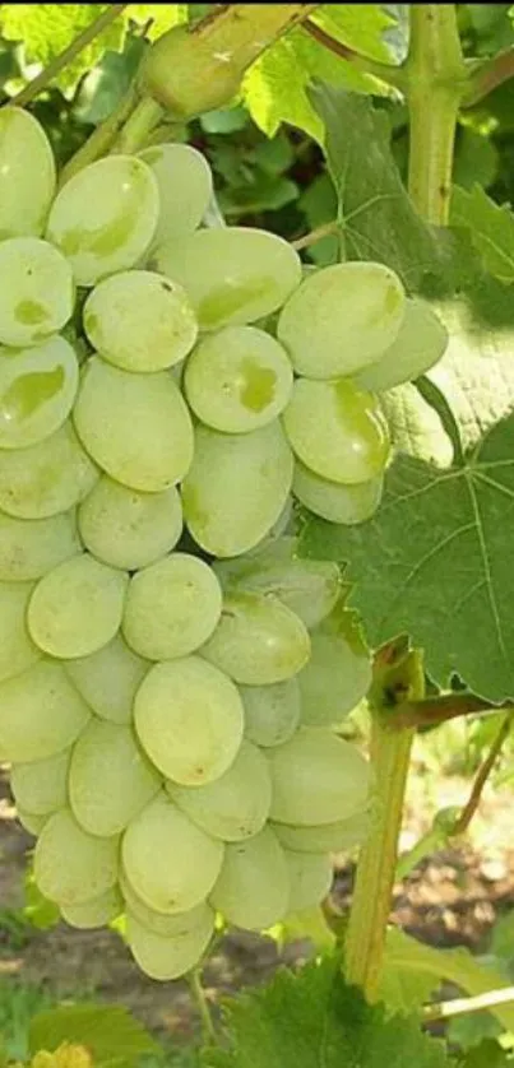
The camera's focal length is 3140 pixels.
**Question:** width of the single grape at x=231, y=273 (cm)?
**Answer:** I'd put it at 2 cm.

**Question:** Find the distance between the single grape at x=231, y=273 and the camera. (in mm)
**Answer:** Its depth is about 590 mm.

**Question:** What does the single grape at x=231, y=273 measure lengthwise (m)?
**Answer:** Estimated 0.03 m.

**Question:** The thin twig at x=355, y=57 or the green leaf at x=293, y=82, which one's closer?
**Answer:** It looks like the thin twig is nearer.

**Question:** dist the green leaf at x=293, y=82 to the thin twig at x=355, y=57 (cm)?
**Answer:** I get 15 cm.

